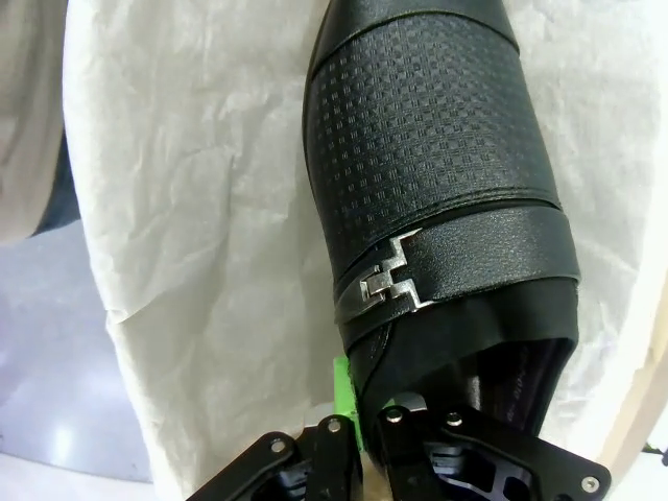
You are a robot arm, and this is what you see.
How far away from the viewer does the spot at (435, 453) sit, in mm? The spot at (435, 453) sits about 95 mm away.
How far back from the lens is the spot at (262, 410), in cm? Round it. Somewhere near 21 cm.
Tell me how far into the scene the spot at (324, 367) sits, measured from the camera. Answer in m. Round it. 0.23 m from the camera.
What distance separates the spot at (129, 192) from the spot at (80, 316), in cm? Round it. I get 139 cm.
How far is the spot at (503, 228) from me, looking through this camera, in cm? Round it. I'd estimate 9 cm.
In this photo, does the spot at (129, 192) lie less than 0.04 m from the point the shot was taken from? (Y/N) N
